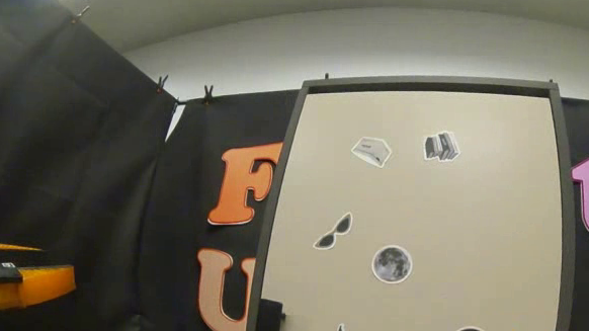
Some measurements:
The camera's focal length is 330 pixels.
Operator: When you look at this picture and think about how far things are from the camera, which would you say is nearer, the spot at pixel (x=486, y=223) or the spot at pixel (x=263, y=259)?
Robot: spot at pixel (x=486, y=223)
Operator: How far into the scene is the spot at pixel (x=431, y=188), counting from the camera in mm? Roughly is fine. Number only.
Robot: 349
Operator: Estimate, in the real 3D scene, the distance from the spot at pixel (x=456, y=265) to the spot at pixel (x=380, y=323). In mm, please. Roughly is fine. Number only.
Robot: 111
Operator: From this vantage point, how far off is the spot at pixel (x=485, y=279) in mm? Roughly is fine. Number only.
Robot: 273
Operator: If you stretched a string from the spot at pixel (x=431, y=188) straight to the spot at pixel (x=368, y=320), how long would it be in mm? Roughly is fine. Number only.
Robot: 186
Operator: Range to the spot at pixel (x=368, y=320) in mm? Roughly is fine. Number only.
Robot: 309
